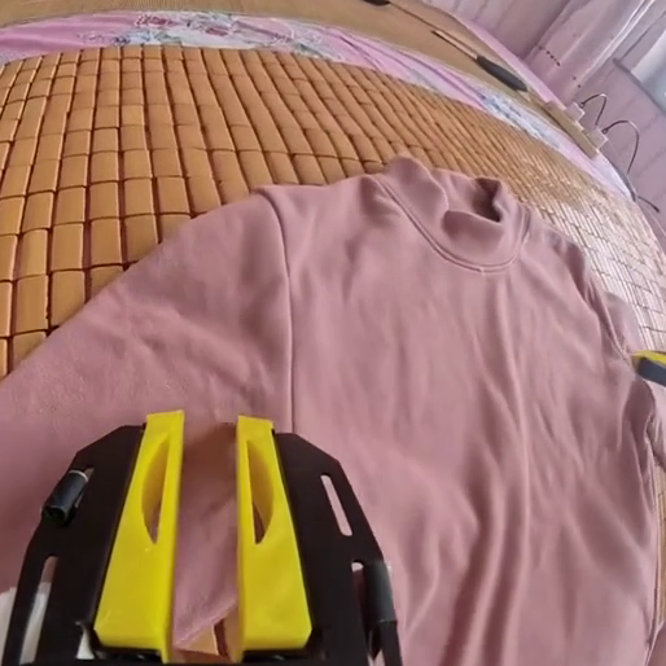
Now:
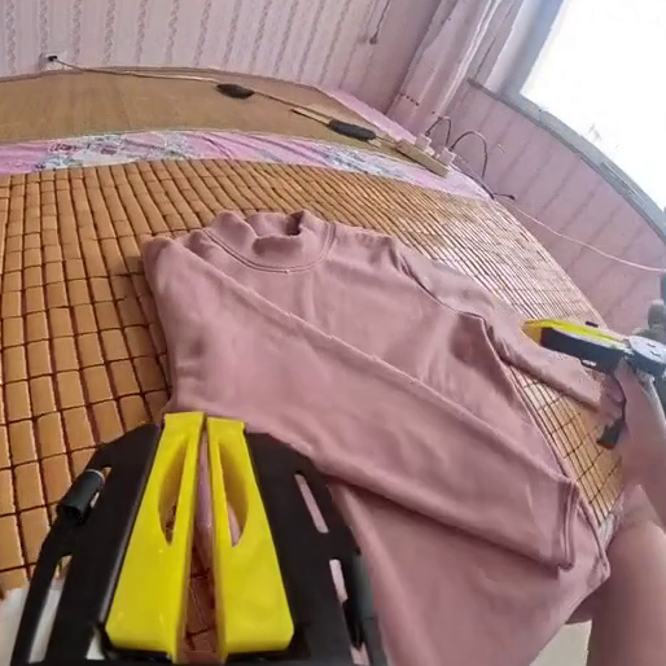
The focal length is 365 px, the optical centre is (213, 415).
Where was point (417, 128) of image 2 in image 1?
[560, 92]
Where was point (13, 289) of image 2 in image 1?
[72, 219]
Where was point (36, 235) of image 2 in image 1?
[113, 131]
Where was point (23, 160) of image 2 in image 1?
[99, 32]
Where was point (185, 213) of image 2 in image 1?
[333, 132]
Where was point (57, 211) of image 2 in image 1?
[145, 100]
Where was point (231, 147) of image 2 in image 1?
[377, 56]
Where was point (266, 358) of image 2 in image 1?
[447, 404]
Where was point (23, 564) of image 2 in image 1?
out of view
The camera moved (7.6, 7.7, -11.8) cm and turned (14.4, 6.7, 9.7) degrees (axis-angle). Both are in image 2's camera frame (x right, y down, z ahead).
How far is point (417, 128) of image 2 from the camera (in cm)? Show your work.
Same point in image 1: (560, 92)
Lens distortion: too large to triangulate
Estimated depth ≈ 131.3 cm
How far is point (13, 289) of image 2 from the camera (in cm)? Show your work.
Same point in image 1: (72, 219)
Lens distortion: too large to triangulate
Estimated depth ≈ 34.0 cm
